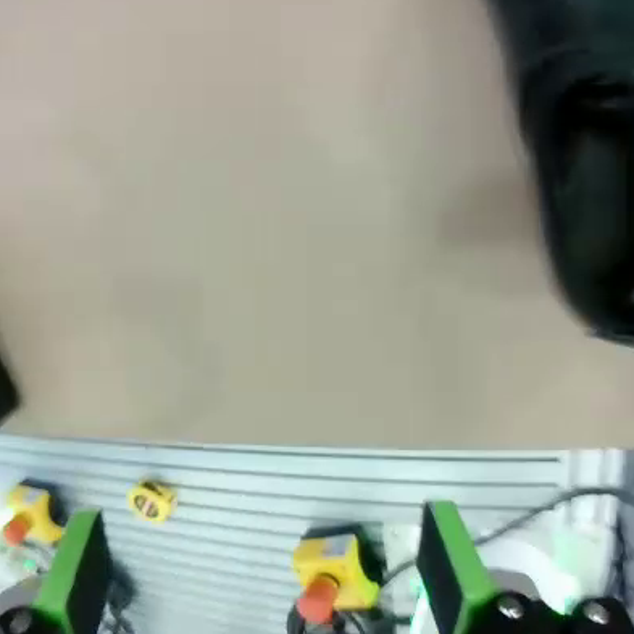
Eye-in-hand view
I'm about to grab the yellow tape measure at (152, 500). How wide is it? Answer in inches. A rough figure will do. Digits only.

2

